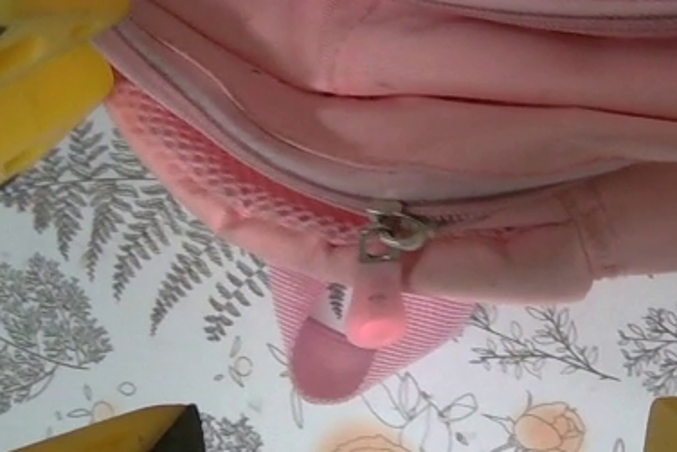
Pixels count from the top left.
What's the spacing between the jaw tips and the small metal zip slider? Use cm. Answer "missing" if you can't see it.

6.3 centimeters

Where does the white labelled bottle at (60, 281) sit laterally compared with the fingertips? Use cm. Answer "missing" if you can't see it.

missing

